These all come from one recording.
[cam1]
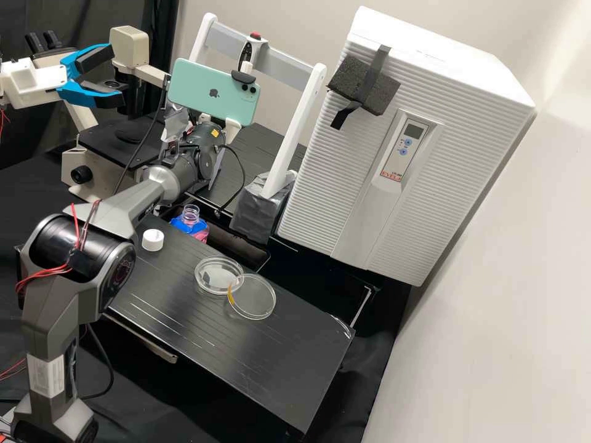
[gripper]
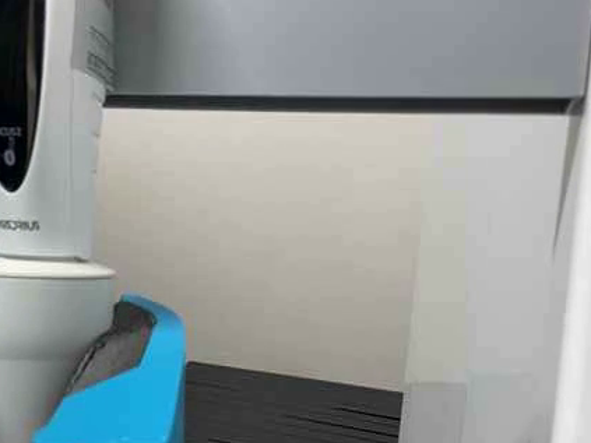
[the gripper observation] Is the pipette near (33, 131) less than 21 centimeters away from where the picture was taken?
yes

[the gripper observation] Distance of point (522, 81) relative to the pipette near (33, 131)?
10.7 centimeters

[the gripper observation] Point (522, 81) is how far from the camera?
14.7 centimeters

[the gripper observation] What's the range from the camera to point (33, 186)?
10.6 centimeters

